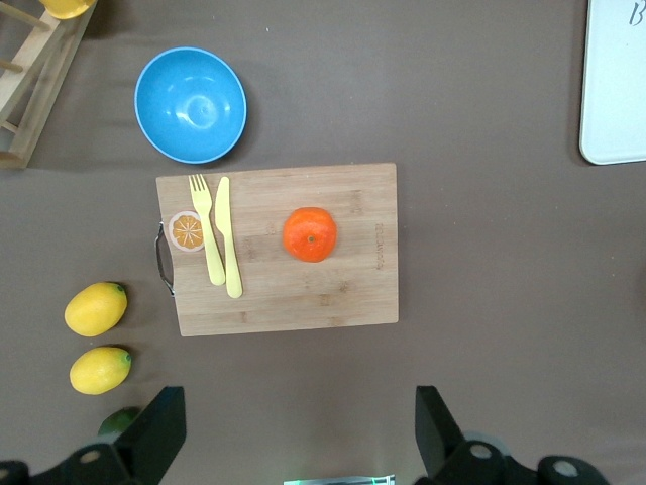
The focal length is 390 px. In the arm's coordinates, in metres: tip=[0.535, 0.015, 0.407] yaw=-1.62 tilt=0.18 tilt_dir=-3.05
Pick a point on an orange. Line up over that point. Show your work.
Orange: at (310, 226)
Going straight down, the gripper lands at: (311, 224)
Error right in the image ≈ -0.001 m
Error up in the image ≈ -0.003 m
Image right, in the arm's axes = (cos(yaw), sin(yaw)) = (cos(-1.62), sin(-1.62)) = (-0.049, -0.999)
Image up, in the arm's axes = (-sin(yaw), cos(yaw)) = (0.999, -0.049)
Move = error right · image right + error up · image up = -0.001 · (-0.049, -0.999) + (-0.003) · (0.999, -0.049) = (-0.003, 0.001) m
New position = tip + move = (0.535, 0.015) + (-0.003, 0.001) = (0.532, 0.016) m
Length of the move = √((-0.003)² + 0.001²) = 0.003 m
Lined up before the move (within 0.02 m)? 0.003 < 0.02, so yes
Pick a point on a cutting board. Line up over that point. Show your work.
Cutting board: at (346, 290)
Going straight down, the gripper lands at: (311, 224)
Error right in the image ≈ 0.050 m
Error up in the image ≈ -0.113 m
Image right, in the arm's axes = (cos(yaw), sin(yaw)) = (cos(-1.62), sin(-1.62)) = (-0.049, -0.999)
Image up, in the arm's axes = (-sin(yaw), cos(yaw)) = (0.999, -0.049)
Move = error right · image right + error up · image up = 0.050 · (-0.049, -0.999) + (-0.113) · (0.999, -0.049) = (-0.115, -0.044) m
New position = tip + move = (0.535, 0.015) + (-0.115, -0.044) = (0.420, -0.029) m
Length of the move = √((-0.115)² + (-0.044)²) = 0.123 m
Lined up before the move (within 0.02 m)? 0.123 ≥ 0.02, so no
